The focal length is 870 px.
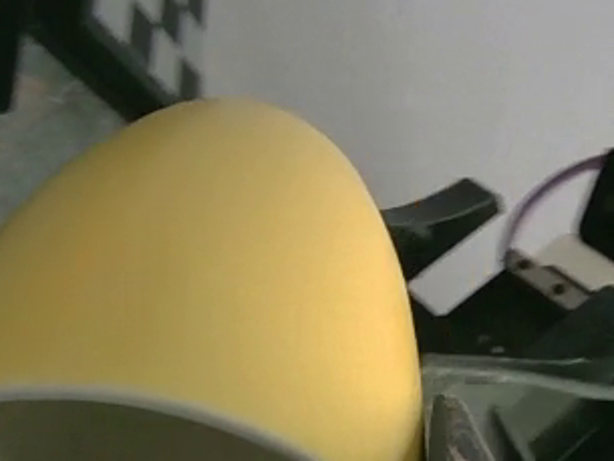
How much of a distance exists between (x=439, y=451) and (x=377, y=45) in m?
0.698

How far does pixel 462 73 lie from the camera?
0.763 metres

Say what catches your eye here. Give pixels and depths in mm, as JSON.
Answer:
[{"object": "cup", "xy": [172, 284], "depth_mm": 108}]

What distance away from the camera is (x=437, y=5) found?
763 millimetres

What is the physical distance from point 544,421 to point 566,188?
53.4 cm

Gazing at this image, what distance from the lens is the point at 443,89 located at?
2.519 feet

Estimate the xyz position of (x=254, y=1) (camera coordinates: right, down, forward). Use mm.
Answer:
(-43, -203, 808)

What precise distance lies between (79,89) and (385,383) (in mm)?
516

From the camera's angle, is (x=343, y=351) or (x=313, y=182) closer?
(x=343, y=351)

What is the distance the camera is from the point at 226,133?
148mm

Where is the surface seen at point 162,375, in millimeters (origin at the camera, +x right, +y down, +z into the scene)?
(-15, 16, 95)

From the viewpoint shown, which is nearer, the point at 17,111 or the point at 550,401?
the point at 550,401

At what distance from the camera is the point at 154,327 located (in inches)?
3.96

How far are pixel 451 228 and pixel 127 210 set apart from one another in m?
0.222

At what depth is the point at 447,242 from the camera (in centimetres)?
33.2

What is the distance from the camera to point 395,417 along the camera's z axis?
11.1 centimetres

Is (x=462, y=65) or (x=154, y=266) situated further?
(x=462, y=65)

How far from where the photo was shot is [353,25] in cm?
78.5
